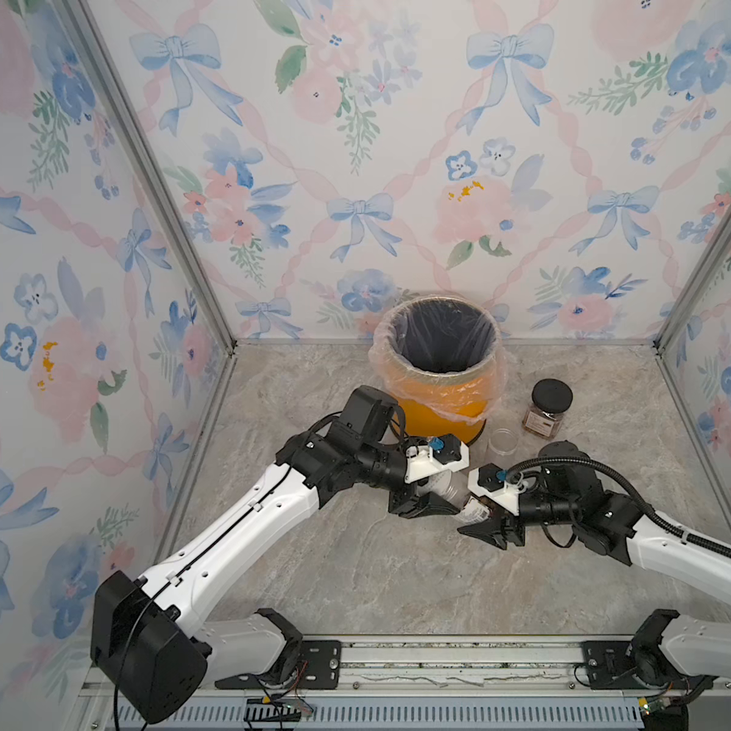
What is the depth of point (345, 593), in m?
0.83
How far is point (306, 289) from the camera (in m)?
1.14
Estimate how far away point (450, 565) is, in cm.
86.6
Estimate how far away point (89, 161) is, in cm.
76.0
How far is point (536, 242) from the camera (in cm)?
104.9
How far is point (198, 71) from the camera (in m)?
0.79
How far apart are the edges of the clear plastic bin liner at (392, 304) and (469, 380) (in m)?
0.24
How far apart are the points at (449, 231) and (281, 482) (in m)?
0.72
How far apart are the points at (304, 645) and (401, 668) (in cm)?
16.9
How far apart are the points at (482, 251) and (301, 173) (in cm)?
42.7
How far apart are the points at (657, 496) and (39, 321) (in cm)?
112.5
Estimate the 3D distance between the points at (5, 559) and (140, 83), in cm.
78.0
